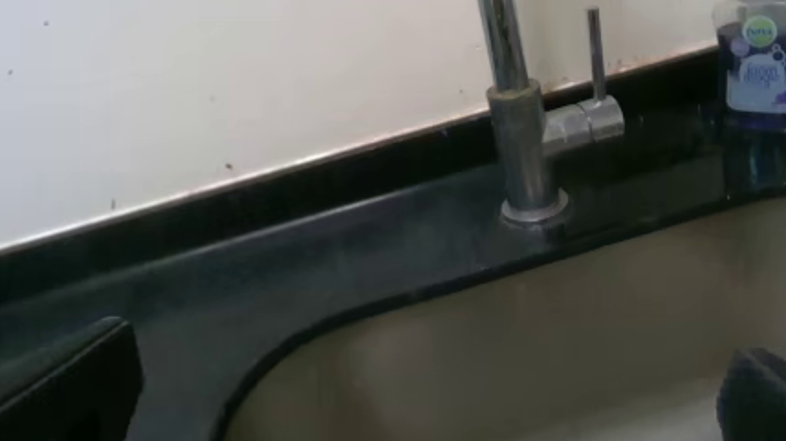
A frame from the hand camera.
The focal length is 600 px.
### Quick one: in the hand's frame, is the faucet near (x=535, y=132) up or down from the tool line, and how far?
It's 4.3 inches down.

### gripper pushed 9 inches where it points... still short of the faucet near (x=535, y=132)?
yes

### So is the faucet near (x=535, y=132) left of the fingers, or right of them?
Easy: right.

